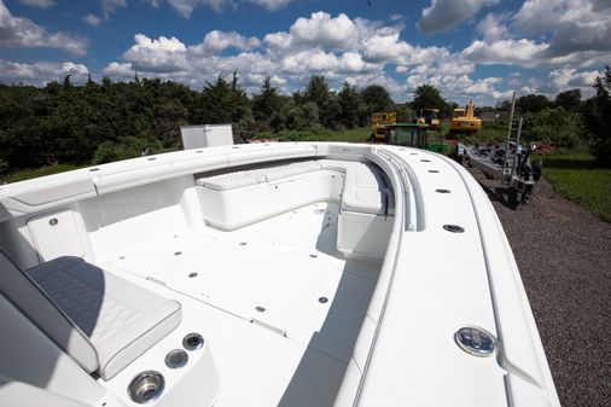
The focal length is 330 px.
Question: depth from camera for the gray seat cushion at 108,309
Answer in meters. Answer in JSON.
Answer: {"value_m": 1.444}

